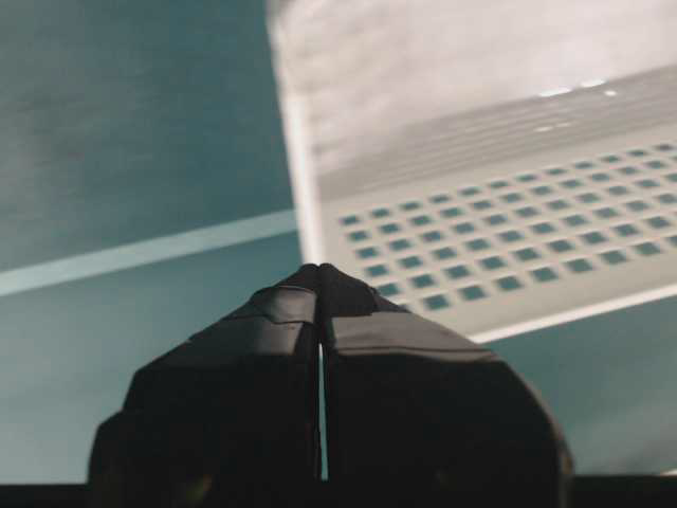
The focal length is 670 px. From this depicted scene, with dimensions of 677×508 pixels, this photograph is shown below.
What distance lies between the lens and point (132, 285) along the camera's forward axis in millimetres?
359

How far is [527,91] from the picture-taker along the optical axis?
1.160 ft

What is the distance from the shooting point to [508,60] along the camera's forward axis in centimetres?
34.4

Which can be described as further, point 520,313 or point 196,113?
point 196,113

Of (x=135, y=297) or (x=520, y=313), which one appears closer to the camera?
(x=520, y=313)

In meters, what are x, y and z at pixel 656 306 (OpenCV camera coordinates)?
(0.221, 0.038, 0.448)

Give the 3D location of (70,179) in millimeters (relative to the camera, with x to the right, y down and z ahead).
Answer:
(-124, -34, 325)

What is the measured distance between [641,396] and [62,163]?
41.6 centimetres

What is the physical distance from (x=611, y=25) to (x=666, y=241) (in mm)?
124

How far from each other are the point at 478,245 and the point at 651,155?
0.124m

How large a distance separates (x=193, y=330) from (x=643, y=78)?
284 mm

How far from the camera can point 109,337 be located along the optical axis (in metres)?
0.370

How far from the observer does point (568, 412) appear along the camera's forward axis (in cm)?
47.6

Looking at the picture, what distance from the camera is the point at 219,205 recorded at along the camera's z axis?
348mm

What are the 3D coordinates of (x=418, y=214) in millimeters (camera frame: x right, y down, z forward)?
(46, -18, 337)

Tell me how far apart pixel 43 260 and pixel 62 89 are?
0.293ft

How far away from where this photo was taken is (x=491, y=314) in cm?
26.8

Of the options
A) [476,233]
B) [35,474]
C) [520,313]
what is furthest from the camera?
[35,474]

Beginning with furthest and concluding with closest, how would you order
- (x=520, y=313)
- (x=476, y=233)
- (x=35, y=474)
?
(x=35, y=474) → (x=476, y=233) → (x=520, y=313)

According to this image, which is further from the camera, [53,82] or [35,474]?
[35,474]

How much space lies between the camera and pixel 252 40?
0.315 metres

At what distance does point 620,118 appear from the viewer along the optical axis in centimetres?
37.0

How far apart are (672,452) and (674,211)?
0.288 m
